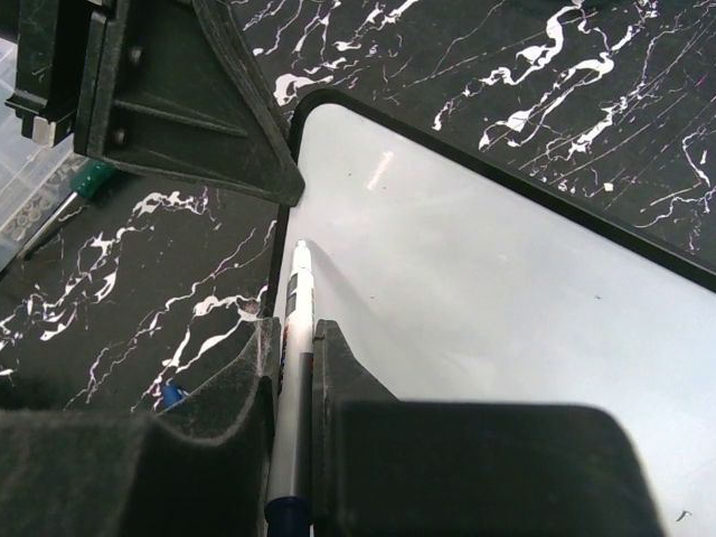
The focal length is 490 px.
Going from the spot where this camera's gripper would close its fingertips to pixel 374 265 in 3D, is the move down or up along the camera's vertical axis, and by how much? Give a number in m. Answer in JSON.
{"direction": "up", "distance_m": 0.020}

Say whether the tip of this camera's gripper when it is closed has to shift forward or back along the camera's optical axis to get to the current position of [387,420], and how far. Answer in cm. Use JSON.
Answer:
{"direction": "back", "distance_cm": 11.5}

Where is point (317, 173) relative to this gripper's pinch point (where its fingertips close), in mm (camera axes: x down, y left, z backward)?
(-56, -1, -42)

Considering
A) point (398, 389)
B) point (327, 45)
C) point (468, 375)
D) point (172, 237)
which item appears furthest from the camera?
point (327, 45)

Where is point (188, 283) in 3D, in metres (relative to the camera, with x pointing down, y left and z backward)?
(0.012, 0.130, -0.363)

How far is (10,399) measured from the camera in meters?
0.353

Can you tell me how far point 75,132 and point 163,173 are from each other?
33 millimetres

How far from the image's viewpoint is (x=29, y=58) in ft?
0.464

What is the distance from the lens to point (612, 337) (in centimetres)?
15.7

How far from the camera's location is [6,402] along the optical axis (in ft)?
1.157

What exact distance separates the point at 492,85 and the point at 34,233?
0.394m

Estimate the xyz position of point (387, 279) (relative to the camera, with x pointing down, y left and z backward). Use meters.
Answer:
(0.004, -0.012, -0.199)

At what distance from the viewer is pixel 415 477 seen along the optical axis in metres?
0.031

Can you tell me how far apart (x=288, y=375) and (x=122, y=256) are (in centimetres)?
31.9

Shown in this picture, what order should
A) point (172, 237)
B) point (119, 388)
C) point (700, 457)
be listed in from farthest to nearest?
point (172, 237), point (119, 388), point (700, 457)

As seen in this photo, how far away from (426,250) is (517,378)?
5.9 centimetres

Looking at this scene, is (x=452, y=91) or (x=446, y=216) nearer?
(x=446, y=216)

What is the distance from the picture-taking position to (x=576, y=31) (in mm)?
388

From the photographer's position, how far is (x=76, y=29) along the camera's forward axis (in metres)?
0.146

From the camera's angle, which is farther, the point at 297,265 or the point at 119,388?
the point at 119,388

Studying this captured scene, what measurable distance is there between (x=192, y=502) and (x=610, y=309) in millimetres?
143

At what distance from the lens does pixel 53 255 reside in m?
0.387

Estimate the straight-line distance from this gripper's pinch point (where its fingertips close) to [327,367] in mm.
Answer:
50

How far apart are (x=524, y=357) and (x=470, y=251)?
0.145 feet

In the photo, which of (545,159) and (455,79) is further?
(455,79)

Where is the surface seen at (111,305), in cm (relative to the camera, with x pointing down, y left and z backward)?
(2.9, 19.3, -36.6)

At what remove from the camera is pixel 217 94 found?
174mm
